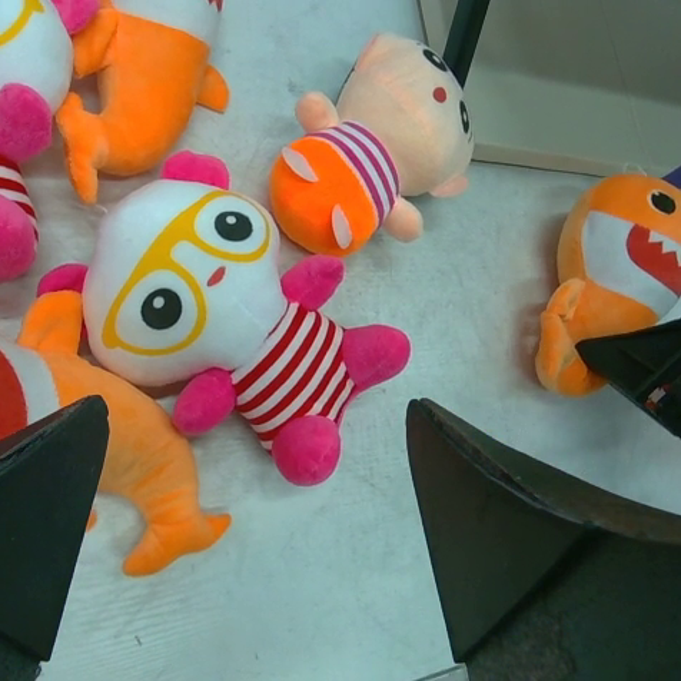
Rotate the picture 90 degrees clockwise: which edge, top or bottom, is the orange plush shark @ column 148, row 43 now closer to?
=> Top
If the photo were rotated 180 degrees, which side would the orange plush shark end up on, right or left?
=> Right
